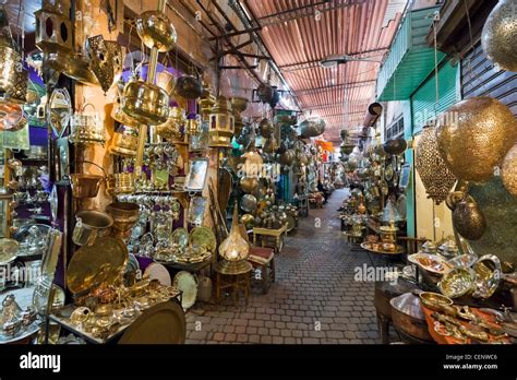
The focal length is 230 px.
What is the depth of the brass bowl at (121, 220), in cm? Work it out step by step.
Edges: (123, 202), (123, 238)
Physical size ~ 26.8 cm
Size in pixels = 238 - 202 = 36 px
Depth = focal length * physical size / size in pixels = 230 * 26.8 / 36 = 171.2 cm
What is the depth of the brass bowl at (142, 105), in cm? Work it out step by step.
Edges: (122, 102), (168, 102)
Physical size ~ 29.8 cm
Size in pixels = 168 - 122 = 46 px
Depth = focal length * physical size / size in pixels = 230 * 29.8 / 46 = 149.0 cm
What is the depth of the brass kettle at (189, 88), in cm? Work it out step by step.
Edges: (175, 88), (202, 88)
Physical size ~ 26.5 cm
Size in pixels = 202 - 175 = 27 px
Depth = focal length * physical size / size in pixels = 230 * 26.5 / 27 = 225.7 cm
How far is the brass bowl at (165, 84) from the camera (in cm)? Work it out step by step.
Edges: (168, 71), (168, 94)
Physical size ~ 23.4 cm
Size in pixels = 94 - 71 = 23 px
Depth = focal length * physical size / size in pixels = 230 * 23.4 / 23 = 234.0 cm
